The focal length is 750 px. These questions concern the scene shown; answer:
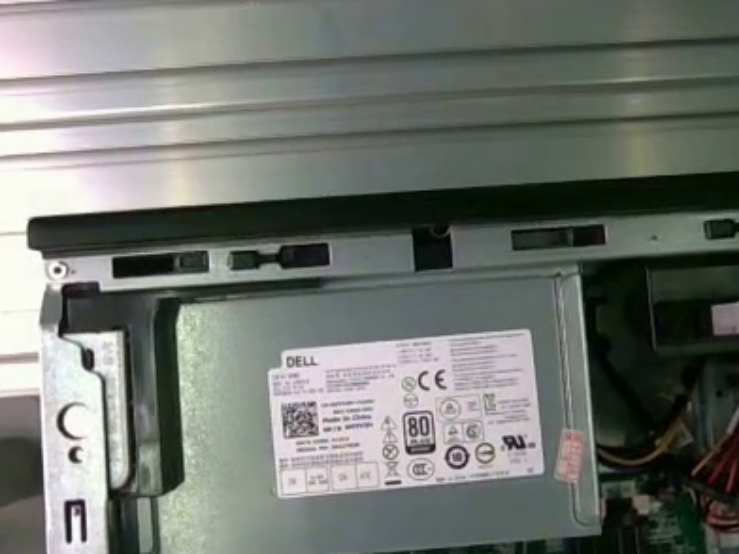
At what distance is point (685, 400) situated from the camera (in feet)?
1.003

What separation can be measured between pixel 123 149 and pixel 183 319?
199 millimetres

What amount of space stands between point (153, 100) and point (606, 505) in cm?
30.0

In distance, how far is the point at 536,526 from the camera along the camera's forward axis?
0.692ft

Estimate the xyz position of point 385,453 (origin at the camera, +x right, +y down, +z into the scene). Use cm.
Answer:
(0.5, 5.1, 21.3)

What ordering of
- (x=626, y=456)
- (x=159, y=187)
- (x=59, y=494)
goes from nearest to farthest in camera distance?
(x=59, y=494) < (x=626, y=456) < (x=159, y=187)

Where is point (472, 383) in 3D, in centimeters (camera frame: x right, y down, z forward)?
(3.0, 3.1, 21.5)

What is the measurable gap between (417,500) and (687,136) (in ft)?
0.889

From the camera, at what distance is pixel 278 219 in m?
0.208

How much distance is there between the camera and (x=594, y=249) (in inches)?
8.31

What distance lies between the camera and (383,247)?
0.687 feet

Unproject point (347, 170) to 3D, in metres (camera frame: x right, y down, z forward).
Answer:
(-0.011, -0.054, 0.385)

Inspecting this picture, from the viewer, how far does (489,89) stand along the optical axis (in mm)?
391

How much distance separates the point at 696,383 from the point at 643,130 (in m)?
0.141

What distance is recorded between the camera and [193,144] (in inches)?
15.17

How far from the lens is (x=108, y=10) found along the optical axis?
0.393 metres

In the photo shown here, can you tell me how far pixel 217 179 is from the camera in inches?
15.09

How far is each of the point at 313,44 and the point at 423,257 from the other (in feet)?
0.720

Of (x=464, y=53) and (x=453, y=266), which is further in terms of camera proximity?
(x=464, y=53)

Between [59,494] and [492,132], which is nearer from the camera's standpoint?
[59,494]

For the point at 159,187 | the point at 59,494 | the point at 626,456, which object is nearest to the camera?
the point at 59,494

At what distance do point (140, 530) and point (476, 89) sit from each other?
276 mm

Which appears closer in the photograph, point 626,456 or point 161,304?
point 161,304
